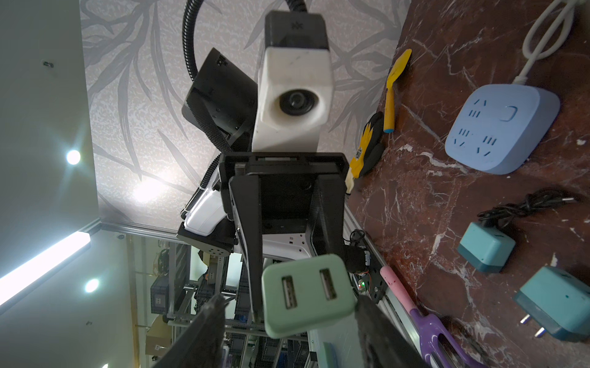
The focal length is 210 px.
(1) If the plug @ (308, 297) and the blue square socket block @ (486, 246) were packed in a box in reverse order from how the photo shows them, which side would the plug @ (308, 297) be on, right or left? Answer in JSON.
Solution: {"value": "right"}
(2) Suppose you stand behind the camera facing the same way. Which shoulder, right or left, is the blue square socket block @ (486, 246) farther from? Answer in JSON.
Solution: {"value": "left"}
(3) If the rule is 'grab the plug @ (308, 297) unless it is closer to the camera than the blue square socket block @ (486, 246)', should the plug @ (308, 297) be grabbed? Answer in JSON.
Solution: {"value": "no"}
